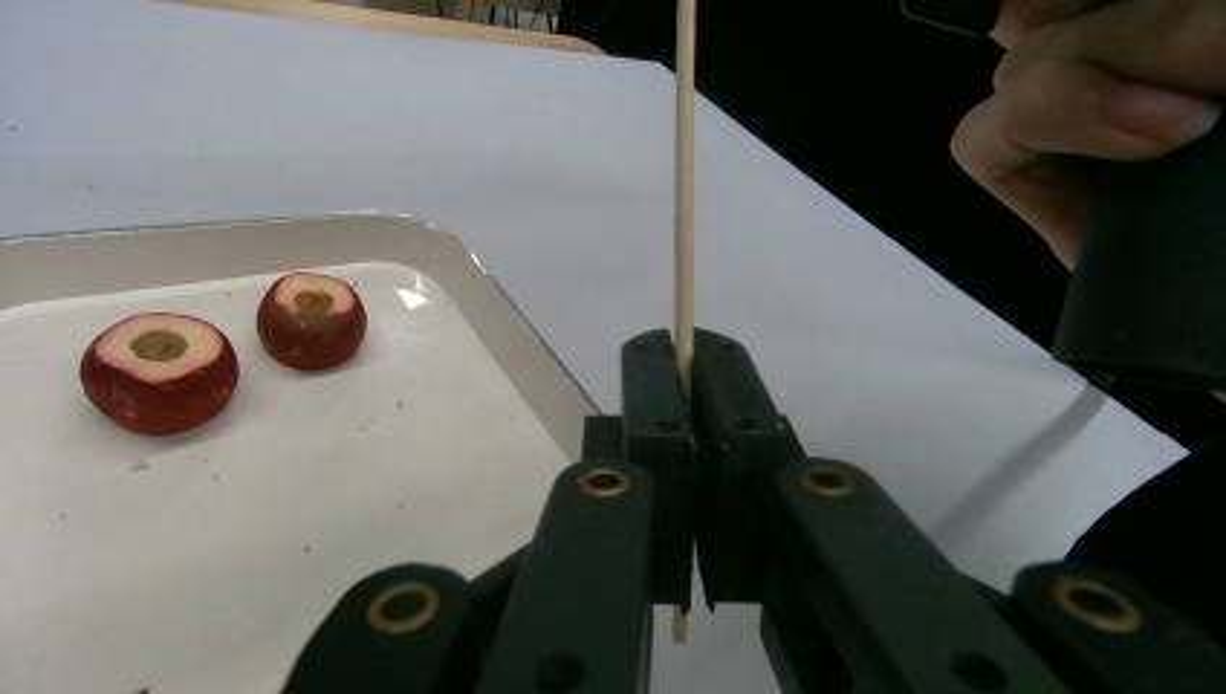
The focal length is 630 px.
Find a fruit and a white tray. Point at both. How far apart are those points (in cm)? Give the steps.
Fruit: at (160, 362), depth ≈ 15.0 cm
White tray: at (189, 542), depth ≈ 14.1 cm
Gap in the image plane ≈ 4.2 cm
Depth gap = 15.0 − 14.1 = 0.9 cm
Distance = √(gap in the image plane² + depth gap²) = √(4.2² + 0.9²) = 4.3 cm
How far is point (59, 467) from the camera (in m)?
0.14
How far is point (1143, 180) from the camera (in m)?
0.10
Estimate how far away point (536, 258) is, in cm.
27.6
